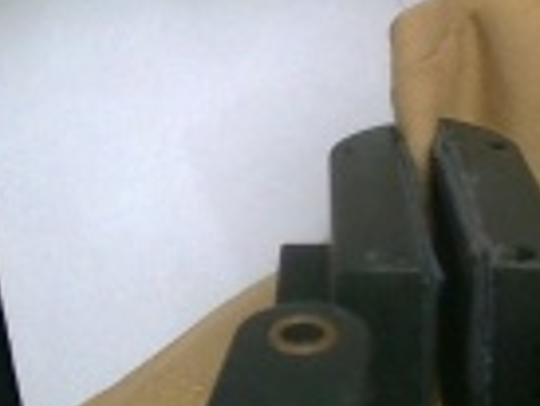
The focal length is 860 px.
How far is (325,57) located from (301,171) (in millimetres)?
33

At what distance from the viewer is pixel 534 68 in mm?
128

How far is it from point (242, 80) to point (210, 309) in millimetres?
59

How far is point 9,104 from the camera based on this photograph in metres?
0.213

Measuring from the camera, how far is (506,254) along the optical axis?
3.06 inches

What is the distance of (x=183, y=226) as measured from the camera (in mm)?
187

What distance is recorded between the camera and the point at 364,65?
0.202 metres

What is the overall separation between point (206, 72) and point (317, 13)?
0.032 metres

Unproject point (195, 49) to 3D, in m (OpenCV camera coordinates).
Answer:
(-0.018, -0.038, 0.212)

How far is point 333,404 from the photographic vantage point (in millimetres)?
64

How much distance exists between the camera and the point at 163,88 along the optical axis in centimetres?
20.8

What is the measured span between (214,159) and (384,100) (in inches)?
1.62

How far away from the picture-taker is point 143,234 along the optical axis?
18.8 cm

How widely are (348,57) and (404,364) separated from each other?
13.4 centimetres

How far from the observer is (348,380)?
0.066 metres

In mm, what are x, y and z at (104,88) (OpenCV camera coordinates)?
(-40, -28, 210)

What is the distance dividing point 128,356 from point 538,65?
9.8 centimetres

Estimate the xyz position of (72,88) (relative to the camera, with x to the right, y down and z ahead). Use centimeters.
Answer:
(-4.8, -2.8, 21.2)
